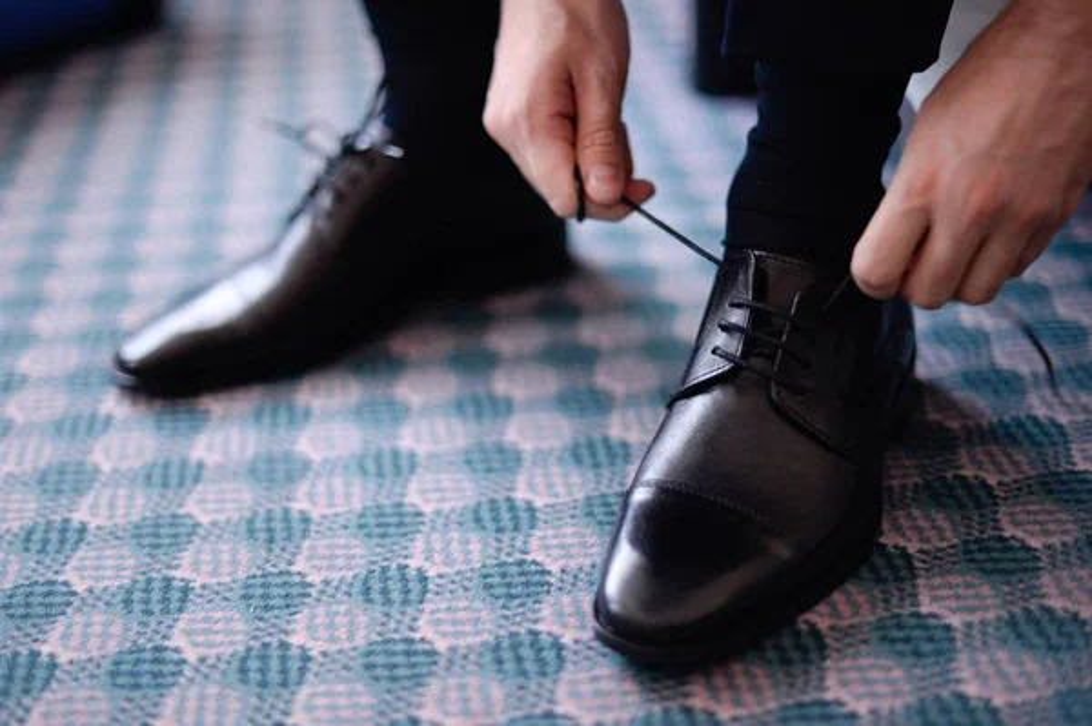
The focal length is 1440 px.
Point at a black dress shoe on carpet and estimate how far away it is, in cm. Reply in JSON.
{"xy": [355, 264], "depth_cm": 87.2}
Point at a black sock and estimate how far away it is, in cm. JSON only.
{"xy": [814, 162], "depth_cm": 71.9}
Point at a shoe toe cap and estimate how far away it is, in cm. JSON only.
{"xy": [683, 566], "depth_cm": 65.2}
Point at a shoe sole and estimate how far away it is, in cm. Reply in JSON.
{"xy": [794, 581], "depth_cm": 66.8}
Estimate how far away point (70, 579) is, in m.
0.730
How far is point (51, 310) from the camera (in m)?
0.944
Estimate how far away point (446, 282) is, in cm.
94.7
